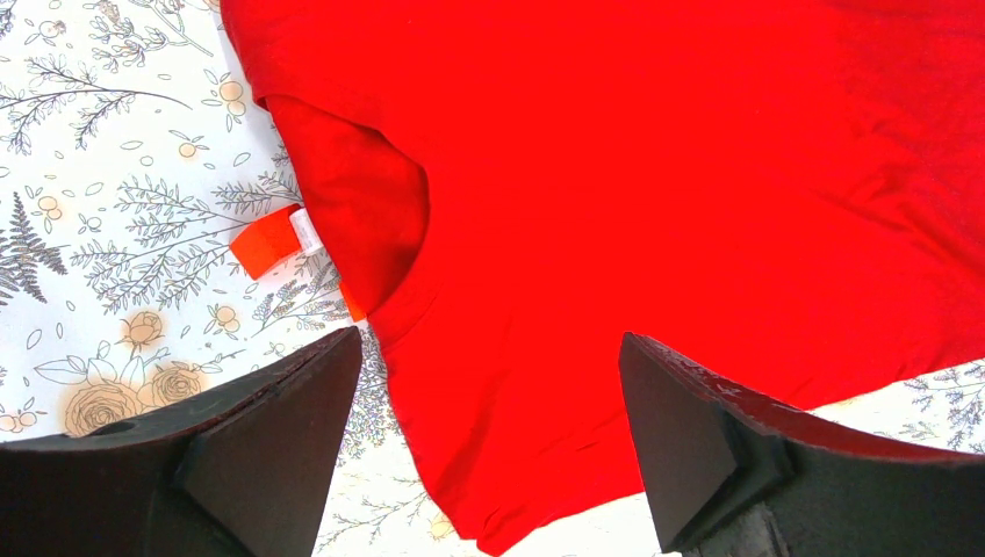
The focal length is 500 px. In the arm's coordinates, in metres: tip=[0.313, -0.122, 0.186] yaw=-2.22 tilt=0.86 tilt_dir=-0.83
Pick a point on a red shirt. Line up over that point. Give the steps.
Red shirt: at (703, 165)
Going straight down, the gripper lands at: (438, 307)
Gap right in the image ≈ 0.184 m
Gap up in the image ≈ 0.095 m
Image right, in the arm's axes = (cos(yaw), sin(yaw)) = (cos(-2.22), sin(-2.22)) = (-0.605, -0.797)
Image up, in the arm's axes = (-sin(yaw), cos(yaw)) = (0.797, -0.605)
Move = gap right · image right + gap up · image up = 0.184 · (-0.605, -0.797) + 0.095 · (0.797, -0.605) = (-0.036, -0.204) m
Target = tip + move = (0.313, -0.122) + (-0.036, -0.204) = (0.277, -0.326) m
Length of the move = √((-0.036)² + (-0.204)²) = 0.207 m
Lined up before the move (within 0.02 m)? 0.207 ≥ 0.02, so no
